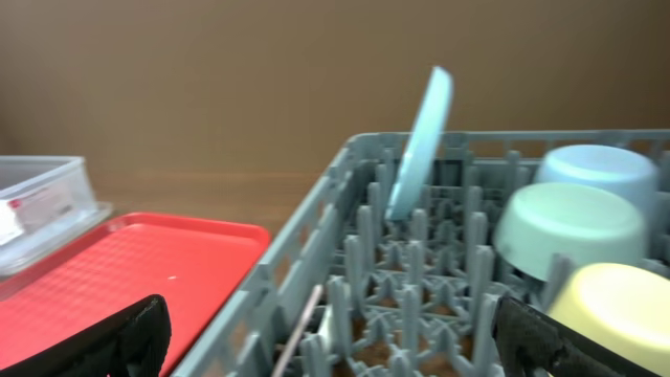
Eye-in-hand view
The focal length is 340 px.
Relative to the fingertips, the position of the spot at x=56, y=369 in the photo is lower.
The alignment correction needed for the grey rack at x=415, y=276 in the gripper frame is 0.070 m to the right and 0.120 m down.
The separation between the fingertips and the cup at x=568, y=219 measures 0.270 m.
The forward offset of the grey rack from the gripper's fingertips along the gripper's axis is 0.162 m.
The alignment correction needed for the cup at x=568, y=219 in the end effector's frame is 0.195 m to the right and 0.069 m down.
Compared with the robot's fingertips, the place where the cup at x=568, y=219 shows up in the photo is higher.
